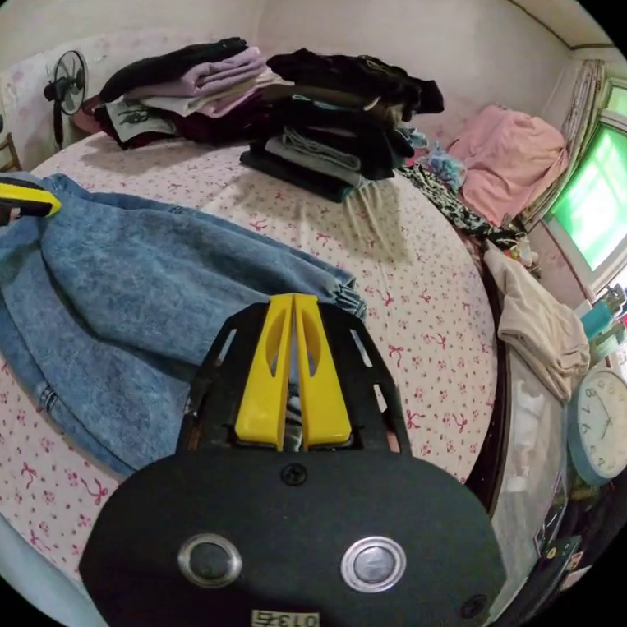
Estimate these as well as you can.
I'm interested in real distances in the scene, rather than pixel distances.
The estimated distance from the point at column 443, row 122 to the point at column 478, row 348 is 110.3 inches.
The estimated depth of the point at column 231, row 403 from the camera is 2.6 inches.
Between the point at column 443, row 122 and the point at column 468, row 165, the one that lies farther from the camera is the point at column 443, row 122.
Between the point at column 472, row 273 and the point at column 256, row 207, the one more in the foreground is the point at column 256, row 207.
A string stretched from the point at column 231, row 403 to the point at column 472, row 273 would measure 28.6 inches.
